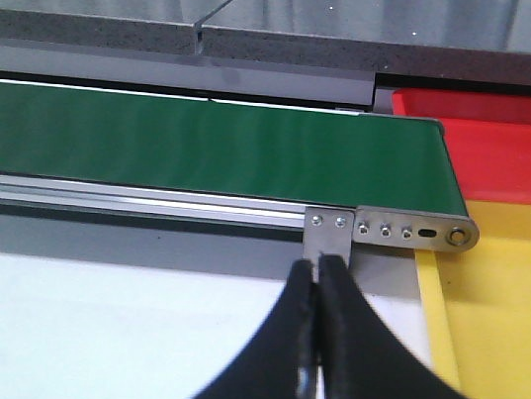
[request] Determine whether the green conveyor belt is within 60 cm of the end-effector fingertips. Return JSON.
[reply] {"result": true}
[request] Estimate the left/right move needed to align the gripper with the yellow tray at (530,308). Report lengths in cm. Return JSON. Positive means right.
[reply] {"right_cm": 14.6}
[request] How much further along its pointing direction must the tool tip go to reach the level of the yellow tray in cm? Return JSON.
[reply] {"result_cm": 18.7}
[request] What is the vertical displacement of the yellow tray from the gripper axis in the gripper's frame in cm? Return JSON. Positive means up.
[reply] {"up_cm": -14.3}
